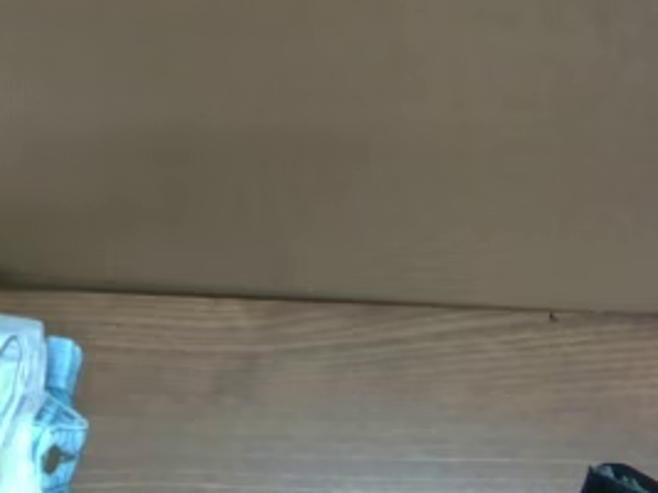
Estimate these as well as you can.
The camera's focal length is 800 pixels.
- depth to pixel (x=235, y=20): 35.7 centimeters
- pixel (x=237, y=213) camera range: 51.1 centimeters
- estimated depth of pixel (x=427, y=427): 59.7 centimeters
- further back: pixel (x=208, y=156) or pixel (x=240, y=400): pixel (x=240, y=400)
